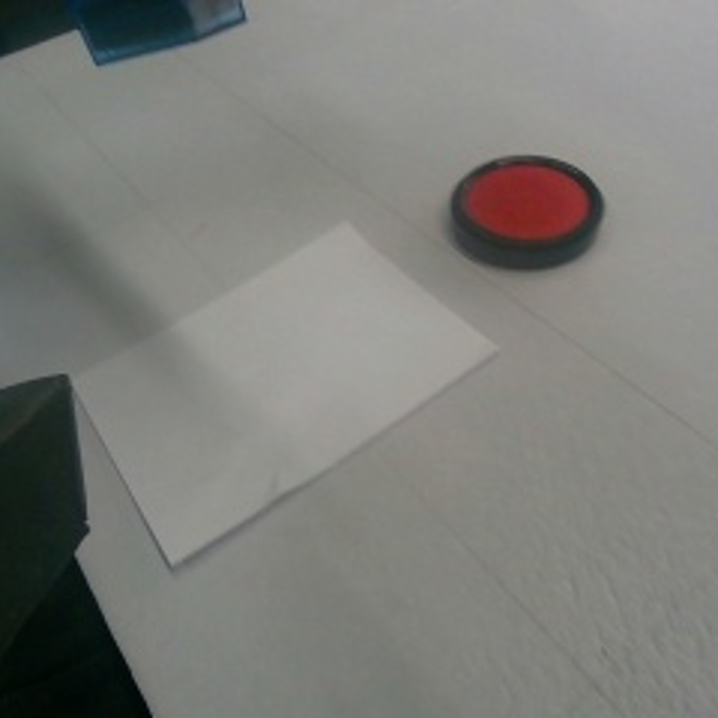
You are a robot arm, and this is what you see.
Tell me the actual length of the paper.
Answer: 14.7 cm
